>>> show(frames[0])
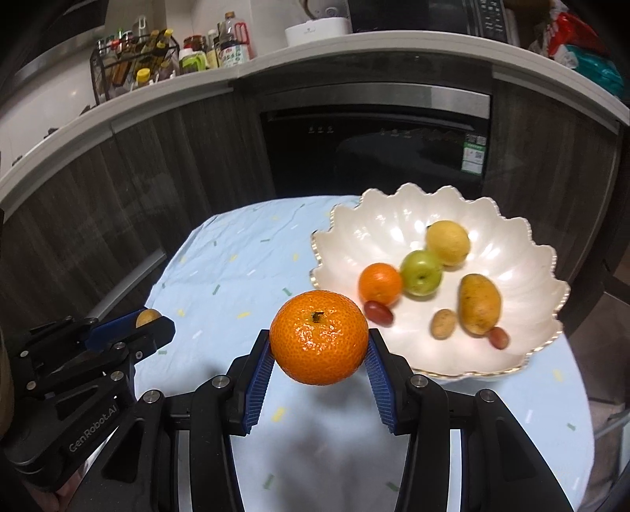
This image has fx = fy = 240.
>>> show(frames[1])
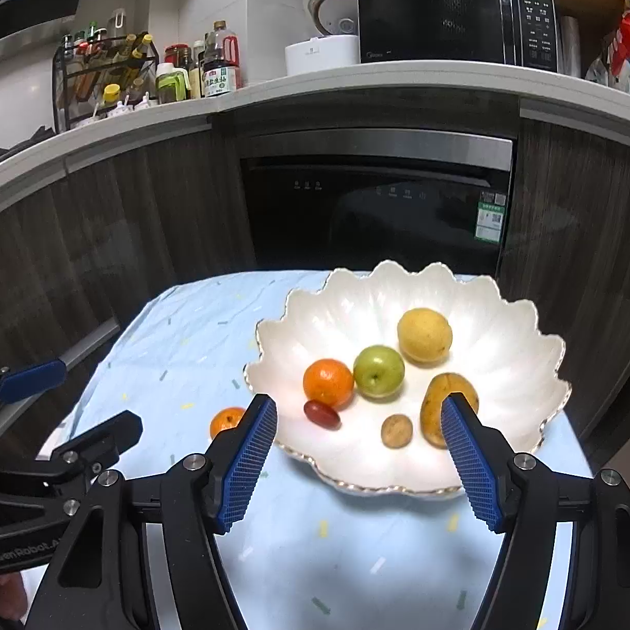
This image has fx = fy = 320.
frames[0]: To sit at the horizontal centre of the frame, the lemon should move left.
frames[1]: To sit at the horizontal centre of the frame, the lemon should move left.
